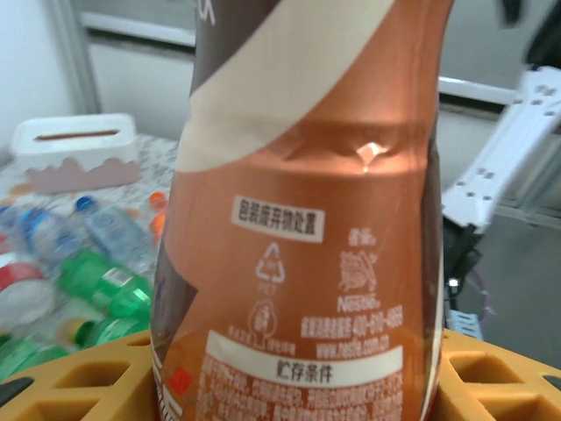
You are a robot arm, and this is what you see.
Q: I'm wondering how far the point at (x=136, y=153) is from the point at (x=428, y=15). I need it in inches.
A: Close to 25 inches.
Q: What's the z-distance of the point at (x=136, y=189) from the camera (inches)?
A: It's roughly 25 inches from the lens.
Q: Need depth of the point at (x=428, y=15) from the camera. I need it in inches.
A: Looks like 2 inches.
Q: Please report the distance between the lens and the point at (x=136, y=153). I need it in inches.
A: Looks like 24 inches.
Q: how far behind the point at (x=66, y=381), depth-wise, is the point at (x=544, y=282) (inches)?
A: By about 20 inches.
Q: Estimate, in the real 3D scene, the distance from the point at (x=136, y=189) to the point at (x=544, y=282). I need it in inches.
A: 29 inches or so.
